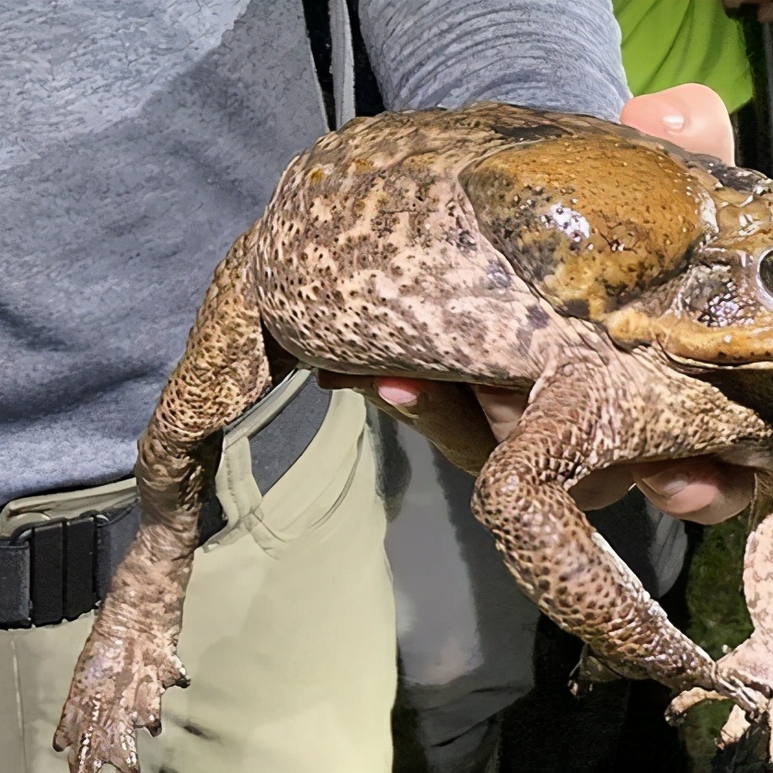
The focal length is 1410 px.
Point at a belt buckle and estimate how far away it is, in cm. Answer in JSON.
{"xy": [60, 568], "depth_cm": 51.4}
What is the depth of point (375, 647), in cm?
67.1
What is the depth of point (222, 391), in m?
0.441
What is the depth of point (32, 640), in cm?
53.9
